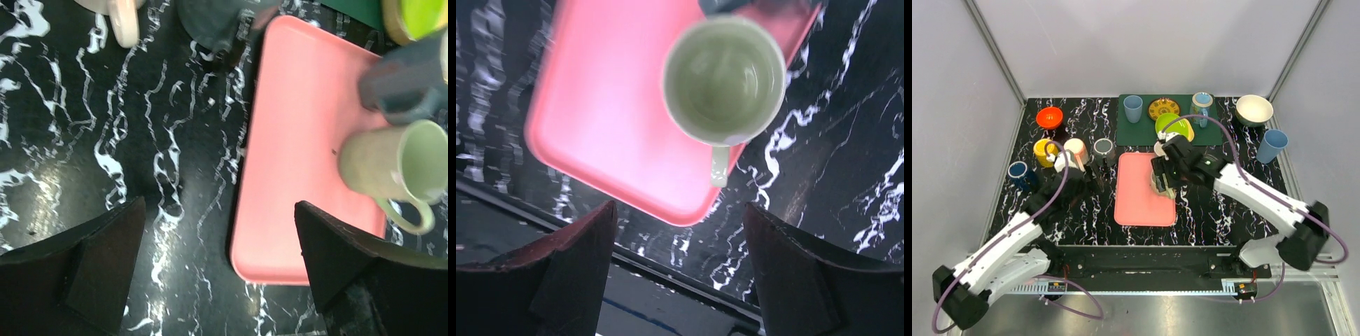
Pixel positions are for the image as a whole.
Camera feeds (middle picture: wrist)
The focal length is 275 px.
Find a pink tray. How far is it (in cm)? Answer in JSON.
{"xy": [603, 104], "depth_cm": 29.4}
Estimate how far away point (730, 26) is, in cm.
18.3
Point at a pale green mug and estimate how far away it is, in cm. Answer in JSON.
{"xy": [724, 87], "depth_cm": 26.6}
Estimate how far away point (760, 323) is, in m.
0.350
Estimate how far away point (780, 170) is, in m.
0.293
